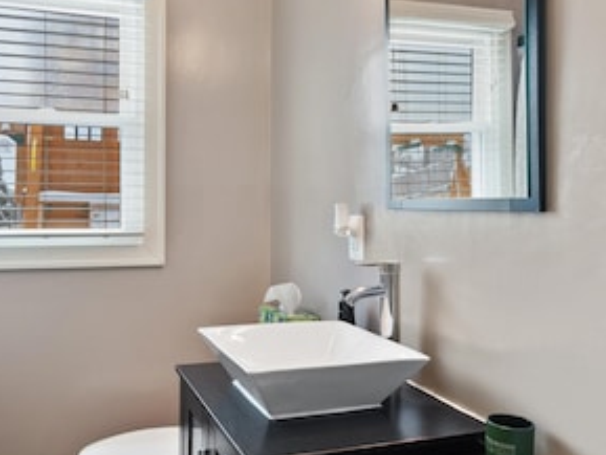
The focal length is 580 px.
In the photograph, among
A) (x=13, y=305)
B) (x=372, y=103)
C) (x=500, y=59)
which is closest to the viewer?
(x=500, y=59)

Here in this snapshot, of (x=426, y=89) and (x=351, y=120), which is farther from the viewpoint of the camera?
(x=351, y=120)

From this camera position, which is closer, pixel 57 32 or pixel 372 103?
pixel 372 103

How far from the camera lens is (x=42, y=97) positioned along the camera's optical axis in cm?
213

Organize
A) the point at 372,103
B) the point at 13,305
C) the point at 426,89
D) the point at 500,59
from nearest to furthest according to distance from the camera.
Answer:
the point at 500,59, the point at 426,89, the point at 372,103, the point at 13,305

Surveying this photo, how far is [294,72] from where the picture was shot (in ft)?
7.26

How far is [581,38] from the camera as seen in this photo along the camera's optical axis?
1.04m

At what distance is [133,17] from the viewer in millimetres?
2238

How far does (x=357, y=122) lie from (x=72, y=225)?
1200mm

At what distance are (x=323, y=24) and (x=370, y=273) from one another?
88 cm

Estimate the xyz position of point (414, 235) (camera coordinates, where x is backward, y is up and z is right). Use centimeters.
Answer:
(-151, -2, 28)

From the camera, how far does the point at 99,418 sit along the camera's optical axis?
224 centimetres

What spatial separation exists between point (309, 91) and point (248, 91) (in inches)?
16.4

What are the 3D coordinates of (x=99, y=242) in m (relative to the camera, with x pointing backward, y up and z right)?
(-2.22, -0.05, -0.81)

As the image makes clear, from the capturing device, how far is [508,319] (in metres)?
1.21

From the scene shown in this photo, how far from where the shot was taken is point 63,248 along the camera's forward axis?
2.17 meters

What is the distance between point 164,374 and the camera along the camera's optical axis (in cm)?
233

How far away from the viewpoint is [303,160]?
2.16m

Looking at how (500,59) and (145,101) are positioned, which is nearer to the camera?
(500,59)

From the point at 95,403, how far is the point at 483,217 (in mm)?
1694

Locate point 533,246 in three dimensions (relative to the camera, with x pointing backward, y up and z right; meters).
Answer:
(-1.14, -0.03, 0.43)

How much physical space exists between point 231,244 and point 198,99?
24.5 inches

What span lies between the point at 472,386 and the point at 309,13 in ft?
4.61
